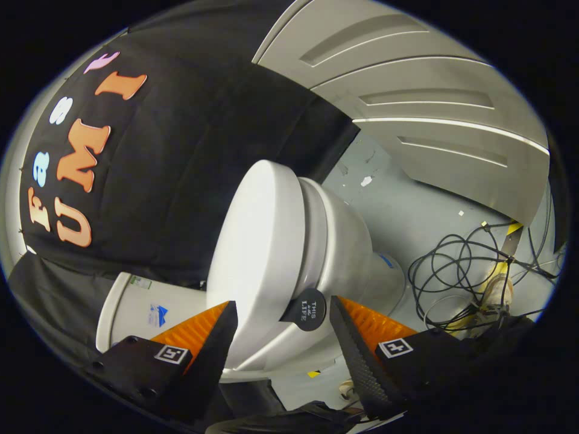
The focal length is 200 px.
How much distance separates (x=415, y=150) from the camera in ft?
1.142

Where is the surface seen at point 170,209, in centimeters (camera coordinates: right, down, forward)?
(-63.7, -5.3, 93.1)

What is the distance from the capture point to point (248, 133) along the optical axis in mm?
876

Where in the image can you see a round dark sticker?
(306, 309)

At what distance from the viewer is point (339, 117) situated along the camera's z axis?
0.953 metres

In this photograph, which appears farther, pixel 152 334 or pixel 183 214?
pixel 183 214

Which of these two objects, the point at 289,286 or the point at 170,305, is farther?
the point at 170,305

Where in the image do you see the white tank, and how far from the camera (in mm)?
(143,310), 368 mm

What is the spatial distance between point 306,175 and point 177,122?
0.759 meters

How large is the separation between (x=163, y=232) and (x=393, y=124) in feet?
3.895

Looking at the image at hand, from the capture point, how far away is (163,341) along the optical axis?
2.79 inches

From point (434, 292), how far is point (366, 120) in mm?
513

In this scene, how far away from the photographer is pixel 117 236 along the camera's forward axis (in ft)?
2.843

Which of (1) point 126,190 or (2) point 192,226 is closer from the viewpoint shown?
(1) point 126,190

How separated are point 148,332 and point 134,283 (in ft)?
0.682

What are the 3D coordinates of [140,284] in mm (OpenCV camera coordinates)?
(-463, 238, 453)

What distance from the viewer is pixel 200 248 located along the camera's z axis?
112.4 centimetres

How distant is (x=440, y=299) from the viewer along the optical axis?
14.22 inches

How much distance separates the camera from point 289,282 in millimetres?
176

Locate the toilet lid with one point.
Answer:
[258,253]

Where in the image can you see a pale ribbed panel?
(420, 96)
